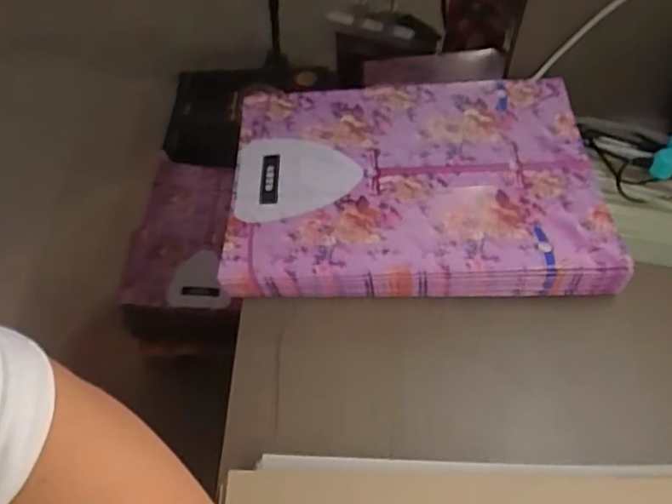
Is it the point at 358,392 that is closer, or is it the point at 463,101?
the point at 358,392

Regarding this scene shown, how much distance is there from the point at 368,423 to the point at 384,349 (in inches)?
2.74

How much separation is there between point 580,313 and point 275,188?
34.7cm

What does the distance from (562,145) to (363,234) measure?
0.260 metres

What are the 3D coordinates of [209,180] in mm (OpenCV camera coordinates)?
(-303, -171, 1410)

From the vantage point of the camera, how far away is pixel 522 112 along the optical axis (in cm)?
70.3

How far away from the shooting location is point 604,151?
70.5 centimetres

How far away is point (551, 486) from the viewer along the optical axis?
432 mm

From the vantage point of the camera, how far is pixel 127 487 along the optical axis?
0.254m

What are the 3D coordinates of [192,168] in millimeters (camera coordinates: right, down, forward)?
(-349, -204, 1429)

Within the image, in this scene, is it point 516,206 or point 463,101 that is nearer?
point 516,206

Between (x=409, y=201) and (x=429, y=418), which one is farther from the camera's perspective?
(x=409, y=201)

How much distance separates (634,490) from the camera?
0.425m

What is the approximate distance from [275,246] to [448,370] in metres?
0.210

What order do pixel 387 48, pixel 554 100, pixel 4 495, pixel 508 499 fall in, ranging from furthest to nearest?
pixel 387 48, pixel 554 100, pixel 508 499, pixel 4 495

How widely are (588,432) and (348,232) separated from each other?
11.40 inches

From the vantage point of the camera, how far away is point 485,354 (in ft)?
1.830

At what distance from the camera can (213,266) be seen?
49.55 inches

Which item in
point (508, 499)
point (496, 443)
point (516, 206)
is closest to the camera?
point (508, 499)

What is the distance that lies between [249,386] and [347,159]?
279 mm

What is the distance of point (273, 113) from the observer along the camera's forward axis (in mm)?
739

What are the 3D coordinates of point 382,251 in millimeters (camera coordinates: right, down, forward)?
(46, 0, 575)

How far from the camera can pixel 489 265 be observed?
21.92 inches
